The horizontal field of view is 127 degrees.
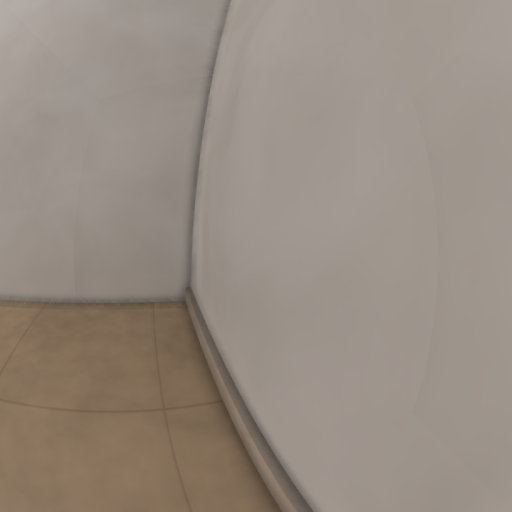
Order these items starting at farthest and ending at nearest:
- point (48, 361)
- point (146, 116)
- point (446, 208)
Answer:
point (146, 116), point (48, 361), point (446, 208)

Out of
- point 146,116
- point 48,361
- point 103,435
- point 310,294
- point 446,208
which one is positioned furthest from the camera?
point 146,116

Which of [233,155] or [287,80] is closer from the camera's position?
[287,80]

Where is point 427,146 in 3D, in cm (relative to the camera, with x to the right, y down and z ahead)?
(10.4, -6.6, 10.2)

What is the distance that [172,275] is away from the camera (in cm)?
81.6

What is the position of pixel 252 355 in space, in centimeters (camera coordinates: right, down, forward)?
(-0.5, 15.4, 33.6)

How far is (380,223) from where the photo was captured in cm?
14.2

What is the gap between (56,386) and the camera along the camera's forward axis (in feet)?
1.06

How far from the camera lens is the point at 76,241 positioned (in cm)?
63.2

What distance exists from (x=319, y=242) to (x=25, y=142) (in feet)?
3.16

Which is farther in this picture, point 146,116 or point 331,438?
point 146,116

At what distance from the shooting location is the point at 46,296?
61.5 centimetres

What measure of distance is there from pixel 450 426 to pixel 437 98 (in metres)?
0.20

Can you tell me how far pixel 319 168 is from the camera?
0.650ft

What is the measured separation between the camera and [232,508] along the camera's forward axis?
19.6cm

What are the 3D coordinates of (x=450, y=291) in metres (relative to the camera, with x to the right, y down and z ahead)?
(0.107, 0.020, 0.095)

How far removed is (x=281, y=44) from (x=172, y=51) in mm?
630

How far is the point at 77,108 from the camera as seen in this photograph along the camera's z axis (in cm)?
50.0

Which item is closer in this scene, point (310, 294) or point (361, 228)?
point (361, 228)

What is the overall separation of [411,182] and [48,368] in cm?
73.2

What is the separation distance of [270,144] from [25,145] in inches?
33.97

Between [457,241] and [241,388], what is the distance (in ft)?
1.35

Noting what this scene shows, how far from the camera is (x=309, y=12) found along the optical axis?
0.17m
